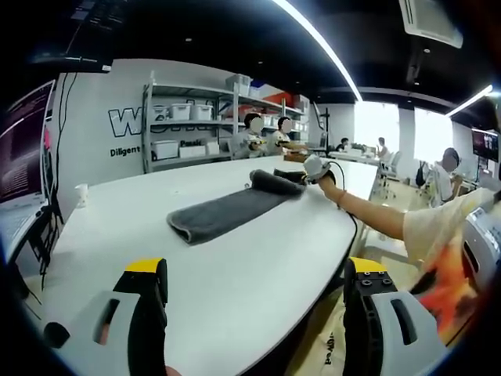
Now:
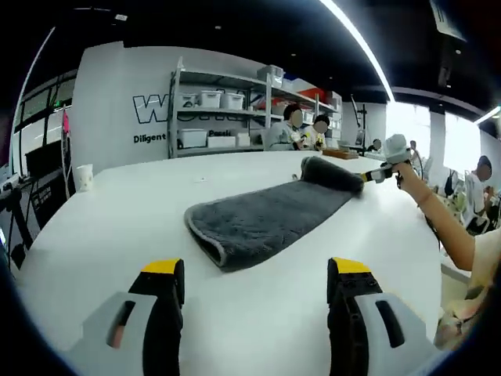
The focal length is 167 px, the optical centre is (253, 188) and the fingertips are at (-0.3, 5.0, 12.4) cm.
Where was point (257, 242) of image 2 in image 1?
[210, 229]
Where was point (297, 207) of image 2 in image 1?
[241, 208]
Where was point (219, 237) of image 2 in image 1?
[188, 227]
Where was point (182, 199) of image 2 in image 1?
[164, 208]
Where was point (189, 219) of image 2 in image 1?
[169, 220]
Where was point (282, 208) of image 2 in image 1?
[230, 210]
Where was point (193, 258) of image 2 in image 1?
[174, 240]
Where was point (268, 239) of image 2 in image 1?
[217, 227]
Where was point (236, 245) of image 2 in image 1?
[197, 230]
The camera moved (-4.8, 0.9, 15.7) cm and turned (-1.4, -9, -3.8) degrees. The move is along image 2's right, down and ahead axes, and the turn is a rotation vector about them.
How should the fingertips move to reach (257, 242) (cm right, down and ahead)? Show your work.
Same point in image 1: (210, 229)
Lens distortion: too large to triangulate
Estimated depth ≈ 18.8 cm
Right of the camera ≈ 0.5 cm
Down from the camera ≈ 6.4 cm
Offset = (right, down, depth) - fingertips = (0.5, 6.4, 18.8) - (-0.3, 5.0, 12.4) = (0.8, 1.4, 6.4) cm
If I closed now, would that point be between the fingertips? no
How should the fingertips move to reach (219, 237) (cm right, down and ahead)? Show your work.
Same point in image 1: (188, 227)
Lens distortion: too large to triangulate
Estimated depth ≈ 18.9 cm
Right of the camera ≈ -4.0 cm
Down from the camera ≈ 5.9 cm
Offset = (right, down, depth) - fingertips = (-4.0, 5.9, 18.9) - (-0.3, 5.0, 12.4) = (-3.7, 0.9, 6.5) cm
If I closed now, would that point be between the fingertips? no
